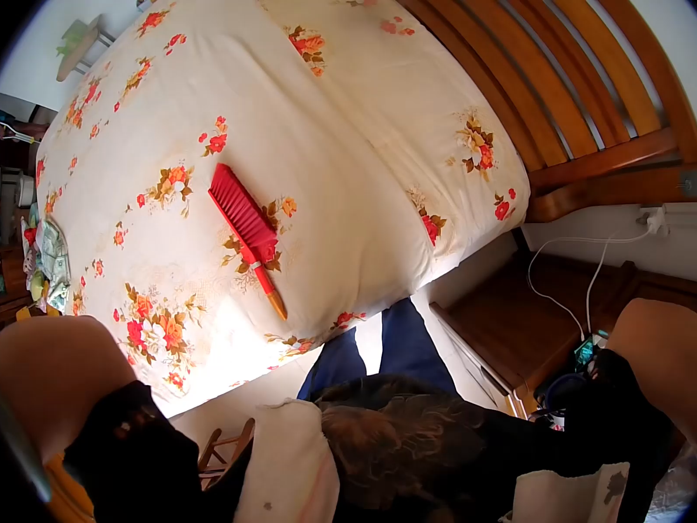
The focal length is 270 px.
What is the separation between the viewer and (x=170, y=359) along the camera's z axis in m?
0.735

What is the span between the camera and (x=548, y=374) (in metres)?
0.502

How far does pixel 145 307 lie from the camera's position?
28.56 inches

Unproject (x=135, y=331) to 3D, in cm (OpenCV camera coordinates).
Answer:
(-80.3, 26.6, 74.1)

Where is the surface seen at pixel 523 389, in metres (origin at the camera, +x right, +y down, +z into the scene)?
(0.428, 0.325, 0.502)

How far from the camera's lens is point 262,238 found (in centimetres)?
67.0

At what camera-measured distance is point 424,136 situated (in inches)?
26.38

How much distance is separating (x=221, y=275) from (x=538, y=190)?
1013mm

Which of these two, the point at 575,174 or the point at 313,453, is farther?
the point at 575,174

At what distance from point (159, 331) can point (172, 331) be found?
6.9 cm

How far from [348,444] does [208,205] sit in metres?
0.720

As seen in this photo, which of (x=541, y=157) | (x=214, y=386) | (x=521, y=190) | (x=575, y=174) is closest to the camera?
(x=575, y=174)

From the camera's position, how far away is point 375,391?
42.0cm

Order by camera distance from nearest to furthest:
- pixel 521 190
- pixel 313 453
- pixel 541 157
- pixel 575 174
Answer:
pixel 313 453, pixel 575 174, pixel 541 157, pixel 521 190

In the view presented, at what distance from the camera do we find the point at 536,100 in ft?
1.478

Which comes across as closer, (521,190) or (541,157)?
(541,157)

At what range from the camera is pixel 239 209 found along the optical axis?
2.151 feet

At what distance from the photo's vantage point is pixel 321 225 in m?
0.693

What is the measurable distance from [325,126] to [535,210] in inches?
28.88

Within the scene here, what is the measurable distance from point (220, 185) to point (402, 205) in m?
0.496

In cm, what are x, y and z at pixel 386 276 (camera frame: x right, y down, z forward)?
(10.1, 4.0, 71.4)

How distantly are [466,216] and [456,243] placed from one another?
0.082 metres
